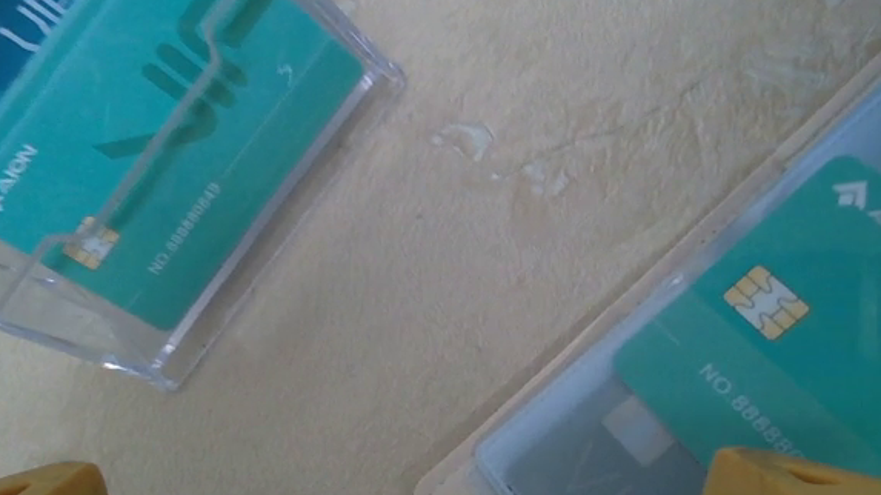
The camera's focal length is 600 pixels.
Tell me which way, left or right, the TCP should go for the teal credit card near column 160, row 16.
I'd say left.

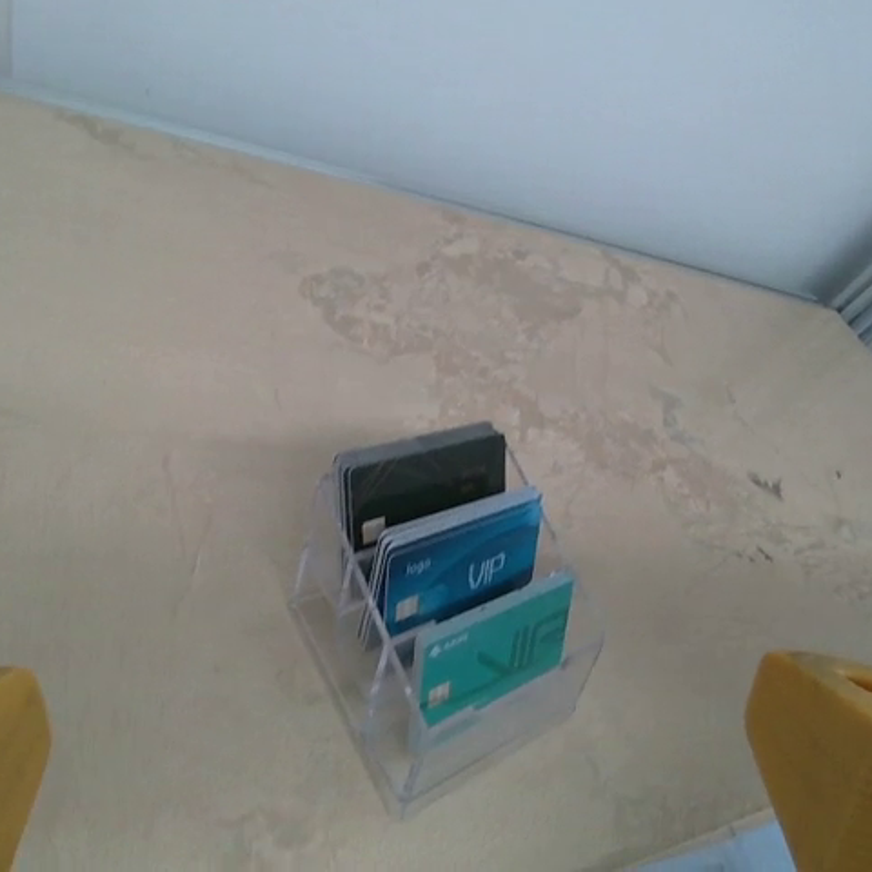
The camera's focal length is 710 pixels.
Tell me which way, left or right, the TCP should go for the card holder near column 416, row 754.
I'd say right.

